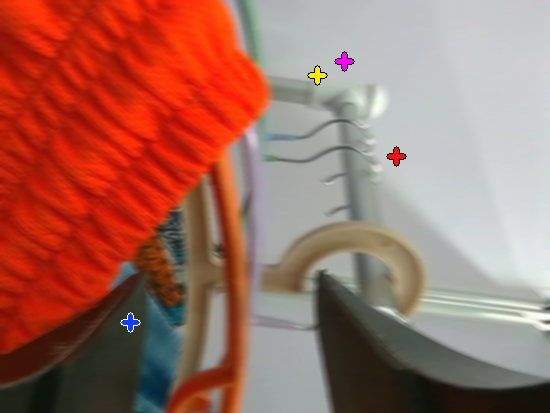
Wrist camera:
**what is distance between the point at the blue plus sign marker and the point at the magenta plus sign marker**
0.453 meters

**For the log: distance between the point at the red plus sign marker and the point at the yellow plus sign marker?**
0.144 meters

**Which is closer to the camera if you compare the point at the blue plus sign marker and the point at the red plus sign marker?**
the point at the blue plus sign marker

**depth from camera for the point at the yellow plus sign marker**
0.523 meters

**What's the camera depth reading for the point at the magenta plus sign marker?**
0.514 meters

